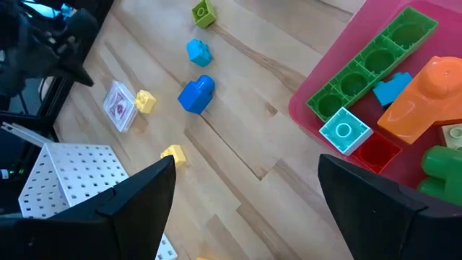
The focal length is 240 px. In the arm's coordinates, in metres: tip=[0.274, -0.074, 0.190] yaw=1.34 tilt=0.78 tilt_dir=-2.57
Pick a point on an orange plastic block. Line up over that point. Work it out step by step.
Orange plastic block: pixel (432, 93)
Where the gripper would land: (337, 166)
Offset right in the picture ≈ 0.081 m
Offset up in the picture ≈ 0.053 m
Picture right, in the arm's axes = (cos(yaw), sin(yaw)) = (cos(1.34), sin(1.34)) = (0.229, 0.973)
Picture up, in the arm's axes = (-sin(yaw), cos(yaw)) = (-0.973, 0.229)
Move = offset right * picture right + offset up * picture up = 0.081 * (0.229, 0.973) + 0.053 * (-0.973, 0.229) = (-0.033, 0.091) m
Target = tip + move = (0.274, -0.074) + (-0.033, 0.091) = (0.241, 0.017) m
Distance to move = sqrt((-0.033)^2 + 0.091^2) = 0.097 m
Lined up before moving (within 0.02 m)? 0.097 >= 0.02, so no
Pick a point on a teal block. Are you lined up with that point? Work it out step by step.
Teal block: pixel (345, 131)
Where the gripper would land: (337, 166)
Offset right in the picture ≈ 0.020 m
Offset up in the picture ≈ 0.032 m
Picture right, in the arm's axes = (cos(yaw), sin(yaw)) = (cos(1.34), sin(1.34)) = (0.229, 0.973)
Picture up, in the arm's axes = (-sin(yaw), cos(yaw)) = (-0.973, 0.229)
Move = offset right * picture right + offset up * picture up = 0.020 * (0.229, 0.973) + 0.032 * (-0.973, 0.229) = (-0.027, 0.027) m
Target = tip + move = (0.274, -0.074) + (-0.027, 0.027) = (0.247, -0.047) m
Distance to move = sqrt((-0.027)^2 + 0.027^2) = 0.038 m
Lined up (within 0.02 m)? 0.038 >= 0.02, so no
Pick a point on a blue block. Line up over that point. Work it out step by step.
Blue block: pixel (195, 97)
Where the gripper would land: (337, 166)
Offset right in the picture ≈ -0.185 m
Offset up in the picture ≈ 0.100 m
Picture right, in the arm's axes = (cos(yaw), sin(yaw)) = (cos(1.34), sin(1.34)) = (0.229, 0.973)
Picture up, in the arm's axes = (-sin(yaw), cos(yaw)) = (-0.973, 0.229)
Move = offset right * picture right + offset up * picture up = -0.185 * (0.229, 0.973) + 0.100 * (-0.973, 0.229) = (-0.140, -0.157) m
Target = tip + move = (0.274, -0.074) + (-0.140, -0.157) = (0.134, -0.231) m
Distance to move = sqrt((-0.140)^2 + (-0.157)^2) = 0.210 m
Lined up before moving (within 0.02 m)? 0.210 >= 0.02, so no
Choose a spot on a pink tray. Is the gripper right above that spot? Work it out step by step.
Pink tray: pixel (379, 11)
Where the gripper would land: (337, 166)
Offset right in the picture ≈ 0.055 m
Offset up in the picture ≈ 0.173 m
Picture right, in the arm's axes = (cos(yaw), sin(yaw)) = (cos(1.34), sin(1.34)) = (0.229, 0.973)
Picture up, in the arm's axes = (-sin(yaw), cos(yaw)) = (-0.973, 0.229)
Move = offset right * picture right + offset up * picture up = 0.055 * (0.229, 0.973) + 0.173 * (-0.973, 0.229) = (-0.156, 0.093) m
Target = tip + move = (0.274, -0.074) + (-0.156, 0.093) = (0.118, 0.019) m
Distance to move = sqrt((-0.156)^2 + 0.093^2) = 0.182 m
Lined up (within 0.02 m)? 0.182 >= 0.02, so no
